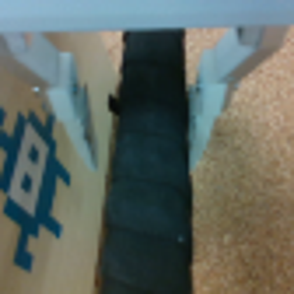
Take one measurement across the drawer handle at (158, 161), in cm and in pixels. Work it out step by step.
Real size ≈ 2.5 cm
Edges: (113, 161), (187, 161)
Size in the image = 187 - 113 = 74 px
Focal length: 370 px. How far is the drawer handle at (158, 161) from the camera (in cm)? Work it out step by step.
Distance from the camera = focal length · real size / size in the image = 370 · 2.5 / 74 = 12.5 cm
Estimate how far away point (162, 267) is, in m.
0.105
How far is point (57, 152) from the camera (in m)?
0.209
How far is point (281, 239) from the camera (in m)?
0.257
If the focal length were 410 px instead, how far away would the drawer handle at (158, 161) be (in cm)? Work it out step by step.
Distance from the camera = focal length · real size / size in the image = 410 · 2.5 / 74 = 13.9 cm
